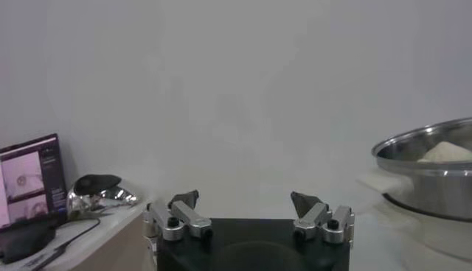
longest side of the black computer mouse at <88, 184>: 113 mm
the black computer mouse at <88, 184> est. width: 51 mm
